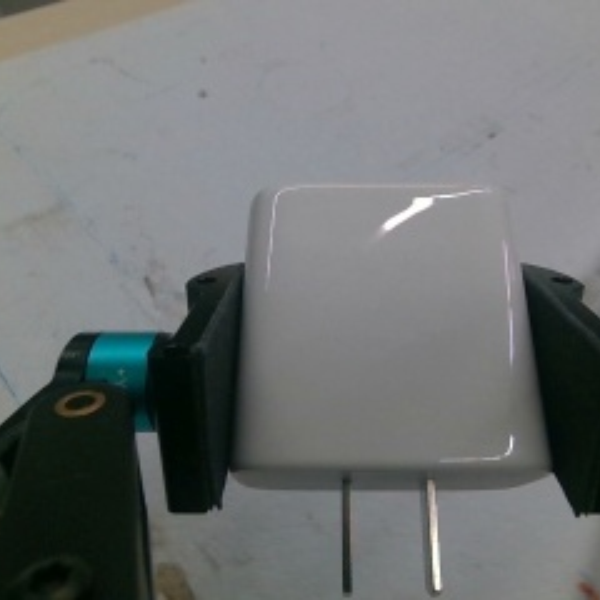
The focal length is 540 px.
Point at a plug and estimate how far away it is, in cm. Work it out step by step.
Pixel: (391, 391)
Endpoints: (238, 388), (536, 388)
Size in pixels = 536 - 238 = 298 px
Real size ≈ 5.1 cm
Depth = focal length · real size / size in pixels = 540 · 5.1 / 298 = 9.2 cm
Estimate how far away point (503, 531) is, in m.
0.15
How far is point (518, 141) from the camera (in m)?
0.28
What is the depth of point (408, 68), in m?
0.31
